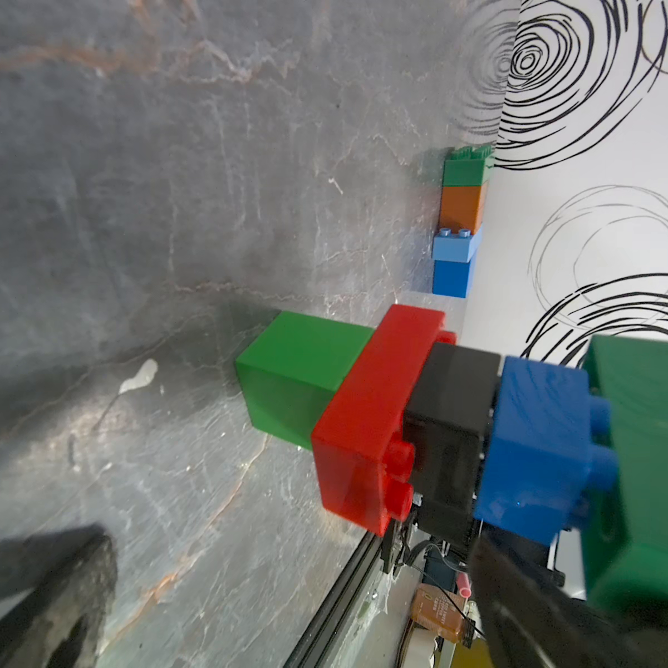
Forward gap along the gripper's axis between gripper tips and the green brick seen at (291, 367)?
~0.041 meters
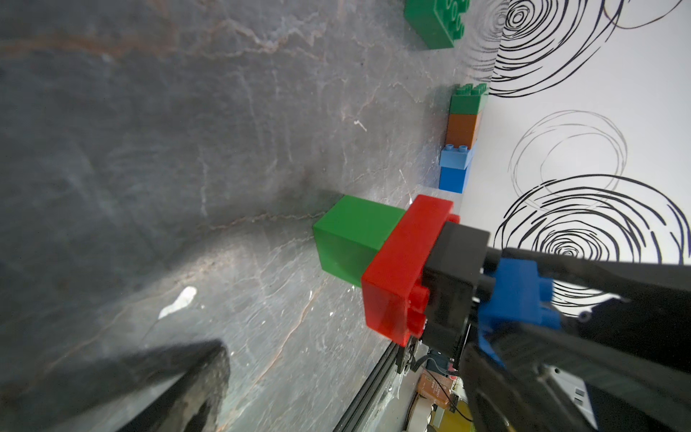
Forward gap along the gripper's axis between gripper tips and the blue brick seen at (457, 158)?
~0.238 meters
